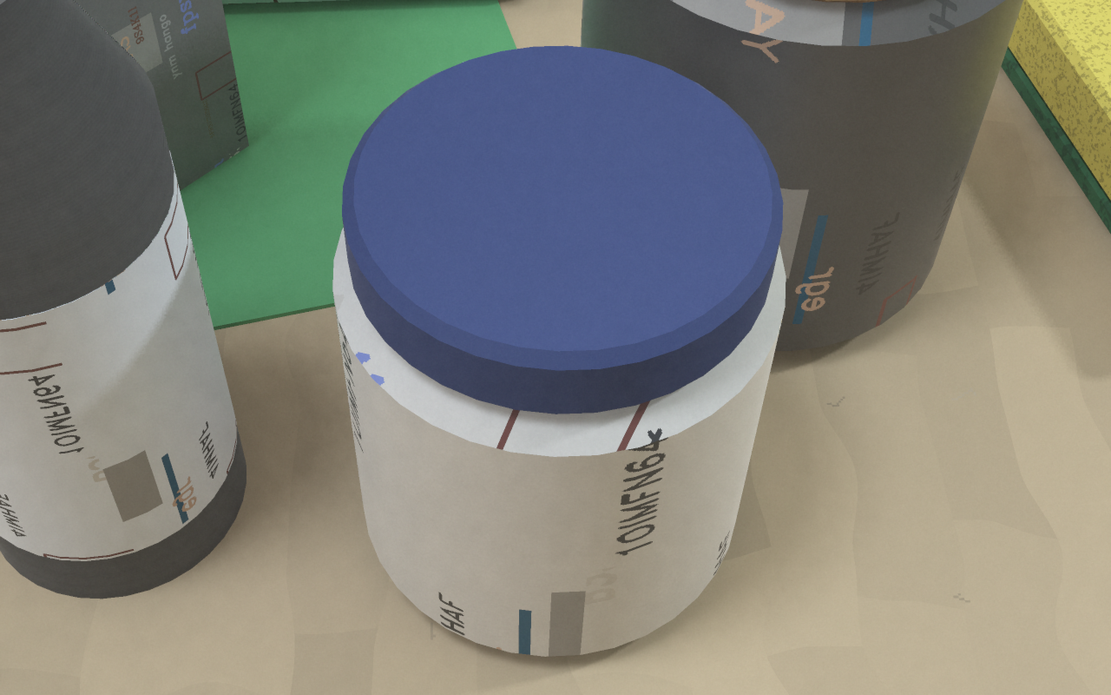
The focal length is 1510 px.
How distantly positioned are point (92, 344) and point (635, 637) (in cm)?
11.5

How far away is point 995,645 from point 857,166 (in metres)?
0.098

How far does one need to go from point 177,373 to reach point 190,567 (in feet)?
0.184

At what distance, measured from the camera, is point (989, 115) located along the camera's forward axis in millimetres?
389

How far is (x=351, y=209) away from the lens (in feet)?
0.775

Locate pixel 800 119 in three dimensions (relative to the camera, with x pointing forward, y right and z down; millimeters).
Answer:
(276, 45, -42)

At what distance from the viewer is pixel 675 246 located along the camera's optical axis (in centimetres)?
23.3

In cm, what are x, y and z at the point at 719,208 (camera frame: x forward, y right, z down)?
(23.8, 2.6, -2.2)

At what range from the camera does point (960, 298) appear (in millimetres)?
351

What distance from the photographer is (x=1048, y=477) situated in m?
0.321

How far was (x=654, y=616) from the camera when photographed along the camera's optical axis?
0.935 feet

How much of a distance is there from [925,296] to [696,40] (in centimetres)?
11.0

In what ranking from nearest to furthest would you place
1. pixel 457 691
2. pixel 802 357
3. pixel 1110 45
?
pixel 457 691 → pixel 802 357 → pixel 1110 45

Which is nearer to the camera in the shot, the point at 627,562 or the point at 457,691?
the point at 627,562

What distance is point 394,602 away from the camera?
299 mm

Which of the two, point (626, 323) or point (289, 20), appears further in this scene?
point (289, 20)

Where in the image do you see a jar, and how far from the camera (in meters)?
[556, 341], 0.221 meters

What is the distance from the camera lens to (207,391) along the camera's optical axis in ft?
0.911
